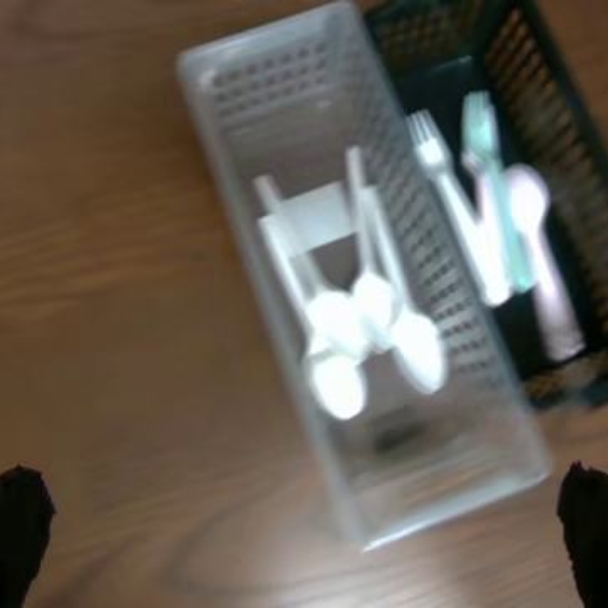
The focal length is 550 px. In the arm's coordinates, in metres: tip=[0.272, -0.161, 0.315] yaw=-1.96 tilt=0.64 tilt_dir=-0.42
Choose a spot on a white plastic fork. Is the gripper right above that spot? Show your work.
White plastic fork: pixel (485, 260)
Where the gripper would land: (287, 429)
Offset right in the image ~ 0.151 m
Offset up in the image ~ 0.129 m
Image right, in the arm's axes = (cos(yaw), sin(yaw)) = (cos(-1.96), sin(-1.96)) = (-0.379, -0.925)
Image up, in the arm's axes = (-sin(yaw), cos(yaw)) = (0.925, -0.379)
Move = offset right * image right + offset up * image up = 0.151 * (-0.379, -0.925) + 0.129 * (0.925, -0.379) = (0.062, -0.189) m
New position = tip + move = (0.272, -0.161) + (0.062, -0.189) = (0.334, -0.350) m
Length of the move = sqrt(0.062**2 + (-0.189)**2) = 0.199 m
Lined up (within 0.02 m)? 0.199 >= 0.02, so no
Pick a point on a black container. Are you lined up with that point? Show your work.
Black container: pixel (461, 48)
Where the gripper would land: (287, 429)
Offset right in the image ~ 0.139 m
Offset up in the image ~ 0.304 m
Image right, in the arm's axes = (cos(yaw), sin(yaw)) = (cos(-1.96), sin(-1.96)) = (-0.379, -0.925)
Image up, in the arm's axes = (-sin(yaw), cos(yaw)) = (0.925, -0.379)
Move = offset right * image right + offset up * image up = 0.139 * (-0.379, -0.925) + 0.304 * (0.925, -0.379) = (0.229, -0.244) m
New position = tip + move = (0.272, -0.161) + (0.229, -0.244) = (0.501, -0.405) m
Length of the move = sqrt(0.229**2 + (-0.244)**2) = 0.335 m
Lined up (within 0.02 m)? 0.335 >= 0.02, so no
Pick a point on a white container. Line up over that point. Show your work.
White container: pixel (436, 453)
Where the gripper would land: (287, 429)
Offset right in the image ~ 0.112 m
Offset up in the image ~ -0.017 m
Image right, in the arm's axes = (cos(yaw), sin(yaw)) = (cos(-1.96), sin(-1.96)) = (-0.379, -0.925)
Image up, in the arm's axes = (-sin(yaw), cos(yaw)) = (0.925, -0.379)
Move = offset right * image right + offset up * image up = 0.112 * (-0.379, -0.925) + (-0.017) * (0.925, -0.379) = (-0.058, -0.097) m
New position = tip + move = (0.272, -0.161) + (-0.058, -0.097) = (0.214, -0.258) m
Length of the move = sqrt((-0.058)**2 + (-0.097)**2) = 0.113 m
Already lined up (within 0.02 m)? 0.113 >= 0.02, so no
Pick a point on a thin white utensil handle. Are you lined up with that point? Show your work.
Thin white utensil handle: pixel (563, 338)
Where the gripper would land: (287, 429)
Offset right in the image ~ 0.208 m
Offset up in the image ~ 0.069 m
Image right, in the arm's axes = (cos(yaw), sin(yaw)) = (cos(-1.96), sin(-1.96)) = (-0.379, -0.925)
Image up, in the arm's axes = (-sin(yaw), cos(yaw)) = (0.925, -0.379)
Move = offset right * image right + offset up * image up = 0.208 * (-0.379, -0.925) + 0.069 * (0.925, -0.379) = (-0.015, -0.219) m
New position = tip + move = (0.272, -0.161) + (-0.015, -0.219) = (0.257, -0.380) m
Length of the move = sqrt((-0.015)**2 + (-0.219)**2) = 0.220 m
Lined up (within 0.02 m)? 0.220 >= 0.02, so no
